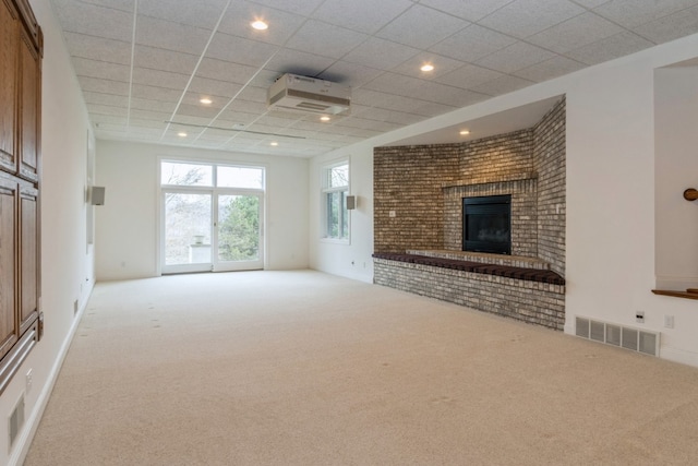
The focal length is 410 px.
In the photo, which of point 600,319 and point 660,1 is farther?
point 600,319

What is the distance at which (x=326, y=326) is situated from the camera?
4449 mm

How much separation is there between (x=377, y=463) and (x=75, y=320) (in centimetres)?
385

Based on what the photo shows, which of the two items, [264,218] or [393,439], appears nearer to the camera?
[393,439]

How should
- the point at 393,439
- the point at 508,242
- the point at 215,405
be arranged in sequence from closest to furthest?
the point at 393,439, the point at 215,405, the point at 508,242

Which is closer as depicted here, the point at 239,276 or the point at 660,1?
the point at 660,1

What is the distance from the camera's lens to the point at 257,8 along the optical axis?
9.81ft

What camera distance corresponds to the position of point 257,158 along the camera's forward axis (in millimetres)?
9398

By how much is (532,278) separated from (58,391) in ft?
14.6

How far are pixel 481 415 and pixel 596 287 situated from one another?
2.37 meters

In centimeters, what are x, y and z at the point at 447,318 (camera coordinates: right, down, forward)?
(118, 101, 485)

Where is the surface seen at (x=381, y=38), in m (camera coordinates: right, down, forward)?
(0.28, -1.67, 3.50)

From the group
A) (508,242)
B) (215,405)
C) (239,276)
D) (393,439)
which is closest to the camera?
(393,439)

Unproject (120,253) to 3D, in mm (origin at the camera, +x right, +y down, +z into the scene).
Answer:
(-4537, 411, 8078)

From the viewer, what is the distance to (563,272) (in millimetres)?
4414

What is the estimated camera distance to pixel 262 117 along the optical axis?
20.0 feet

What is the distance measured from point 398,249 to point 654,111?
4.50m

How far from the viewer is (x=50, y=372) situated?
279cm

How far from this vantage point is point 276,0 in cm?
290

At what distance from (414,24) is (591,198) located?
2447 mm

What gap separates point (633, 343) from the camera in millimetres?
3693

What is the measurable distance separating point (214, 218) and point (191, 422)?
7203mm

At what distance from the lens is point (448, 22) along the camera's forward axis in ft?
10.5
